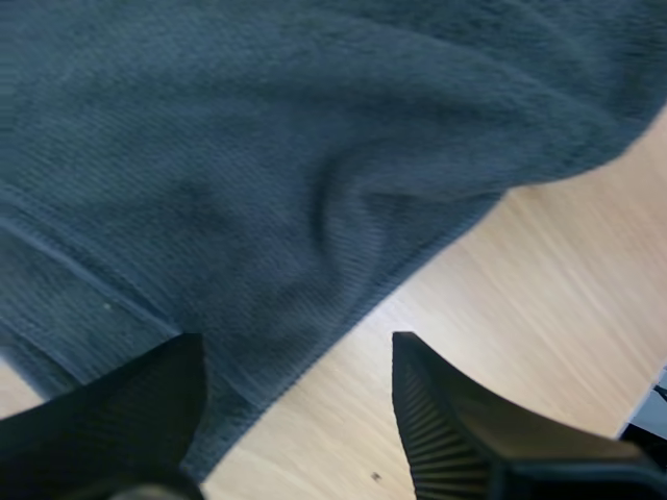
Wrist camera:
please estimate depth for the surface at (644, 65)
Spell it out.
Seventeen centimetres.
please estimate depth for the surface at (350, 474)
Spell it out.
Sixteen centimetres.
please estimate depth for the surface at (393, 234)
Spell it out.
Fifteen centimetres.
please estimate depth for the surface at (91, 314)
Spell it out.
Twelve centimetres.
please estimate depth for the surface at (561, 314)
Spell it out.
Eighteen centimetres.
